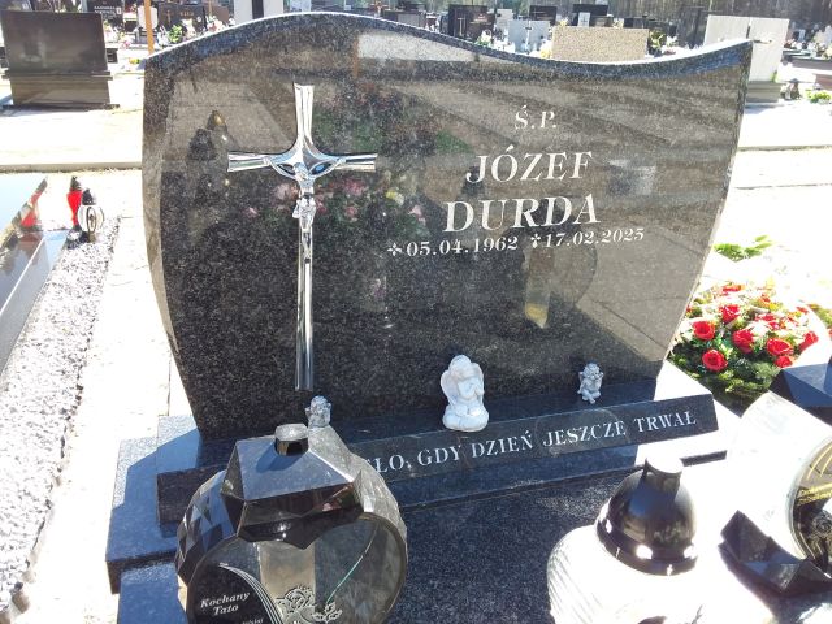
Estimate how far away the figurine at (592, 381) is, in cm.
140.0
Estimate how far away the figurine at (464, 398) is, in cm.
128.0
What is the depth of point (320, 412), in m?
1.214
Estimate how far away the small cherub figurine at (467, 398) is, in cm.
128.0
